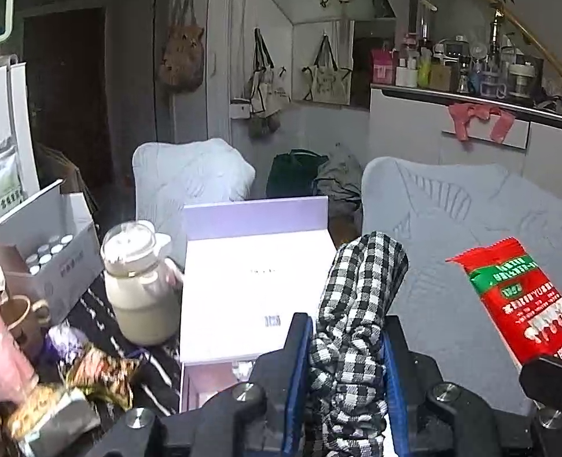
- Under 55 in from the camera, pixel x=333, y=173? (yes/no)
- no
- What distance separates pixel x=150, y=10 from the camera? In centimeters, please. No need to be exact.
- 253 cm
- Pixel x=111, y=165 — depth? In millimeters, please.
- 3526 mm
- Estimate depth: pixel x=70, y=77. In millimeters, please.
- 2897 mm
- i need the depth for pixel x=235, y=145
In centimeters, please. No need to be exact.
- 206 cm
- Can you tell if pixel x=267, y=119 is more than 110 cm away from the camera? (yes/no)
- yes
